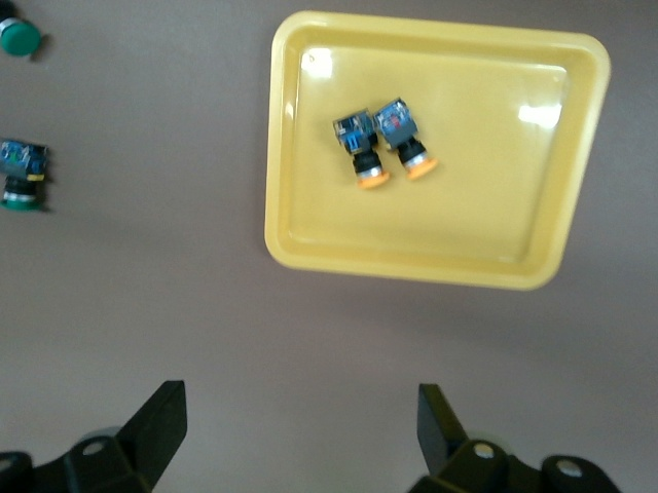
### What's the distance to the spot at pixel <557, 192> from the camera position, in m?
0.433 metres, roughly.

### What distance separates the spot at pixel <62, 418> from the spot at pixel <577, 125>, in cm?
75.0 centimetres

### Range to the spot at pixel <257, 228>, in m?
I'd say 0.473 metres.

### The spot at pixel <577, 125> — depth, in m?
Close to 0.411 metres.

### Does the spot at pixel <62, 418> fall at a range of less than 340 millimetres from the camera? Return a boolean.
false

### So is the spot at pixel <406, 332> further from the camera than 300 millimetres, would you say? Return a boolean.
true

